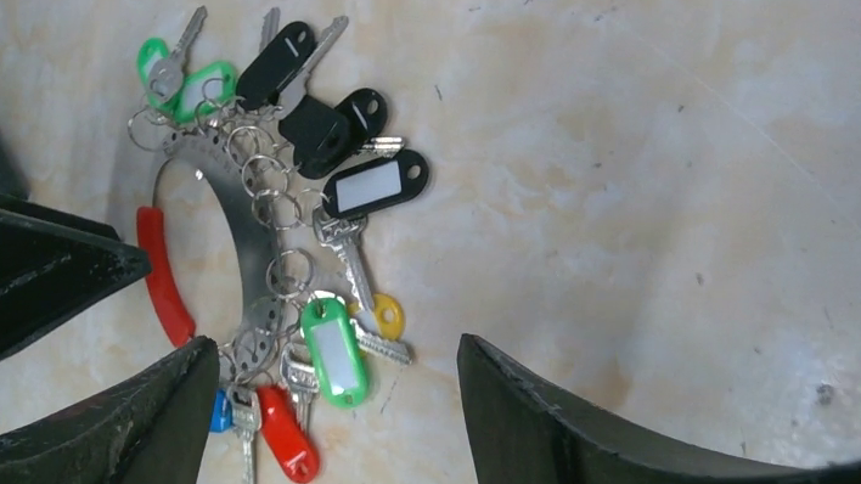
What lateral offset separates the green-tagged key seen at <325, 325> from the gripper's fingertips?
left: 8 millimetres
Approach-axis distance from fingertips to the green-tagged key seen at <325, 325>, please.
approx. 49 millimetres
